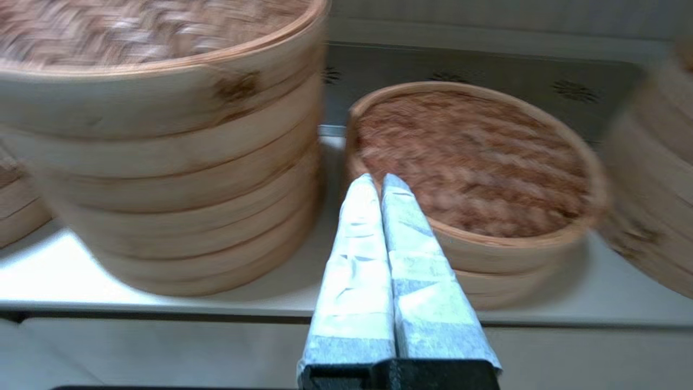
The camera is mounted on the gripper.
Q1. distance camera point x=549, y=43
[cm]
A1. Roughly 68.1 cm.

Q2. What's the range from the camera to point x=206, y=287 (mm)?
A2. Roughly 344 mm.

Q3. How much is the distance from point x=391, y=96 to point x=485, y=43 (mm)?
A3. Roughly 415 mm.

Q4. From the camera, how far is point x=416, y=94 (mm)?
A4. Roughly 387 mm.

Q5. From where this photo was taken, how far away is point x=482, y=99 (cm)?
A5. Roughly 38.0 cm.

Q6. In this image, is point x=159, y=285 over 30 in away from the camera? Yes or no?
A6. No.

